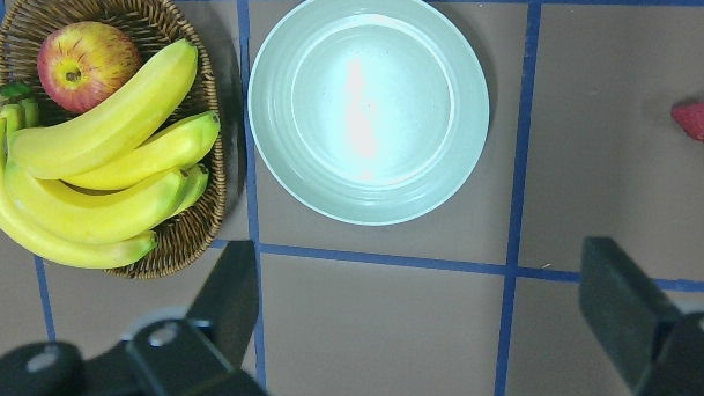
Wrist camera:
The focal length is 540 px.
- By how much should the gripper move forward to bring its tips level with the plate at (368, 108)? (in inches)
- Approximately 12 inches.
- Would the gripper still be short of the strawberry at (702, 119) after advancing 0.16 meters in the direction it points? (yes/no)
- yes
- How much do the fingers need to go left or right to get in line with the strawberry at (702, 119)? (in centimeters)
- Estimate: 22 centimeters to the right.
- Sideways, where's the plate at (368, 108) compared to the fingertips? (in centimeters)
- 3 centimeters to the left to line up with the plate at (368, 108).
